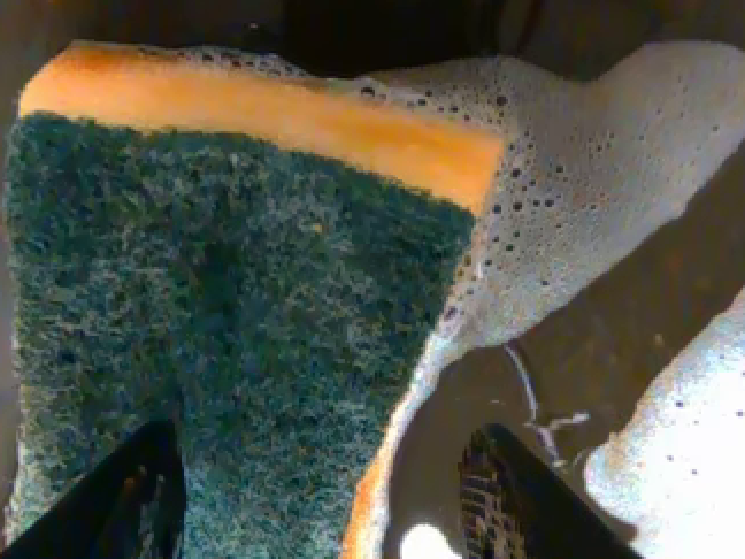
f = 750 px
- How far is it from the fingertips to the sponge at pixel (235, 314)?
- Estimated at 2.3 centimetres.
